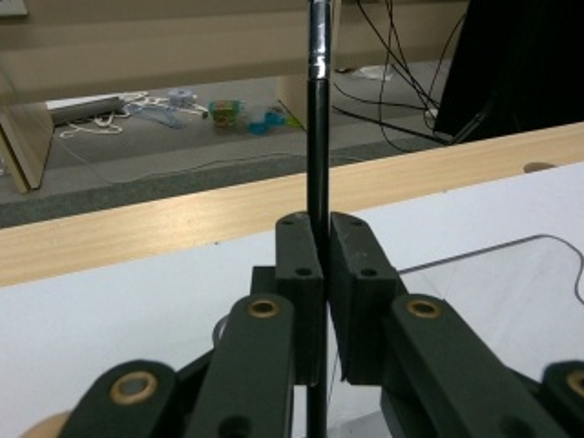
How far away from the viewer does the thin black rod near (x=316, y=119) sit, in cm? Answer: ~11.1 cm.
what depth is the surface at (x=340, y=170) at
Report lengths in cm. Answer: ~41.9 cm.
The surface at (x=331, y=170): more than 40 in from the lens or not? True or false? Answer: False.
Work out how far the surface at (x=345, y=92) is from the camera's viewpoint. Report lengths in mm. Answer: ~2213 mm.
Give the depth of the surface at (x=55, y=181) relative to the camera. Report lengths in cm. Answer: ~152.9 cm.
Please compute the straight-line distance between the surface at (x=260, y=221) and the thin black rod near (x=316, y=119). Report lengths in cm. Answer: ~24.0 cm.
